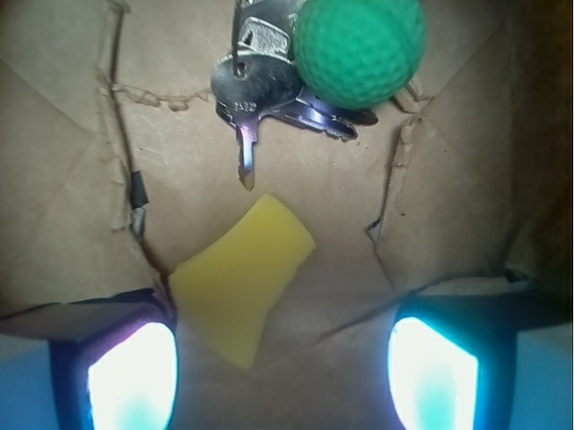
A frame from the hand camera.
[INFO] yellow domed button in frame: No
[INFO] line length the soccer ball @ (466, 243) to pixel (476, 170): Not found
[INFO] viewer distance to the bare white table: No bare white table in view
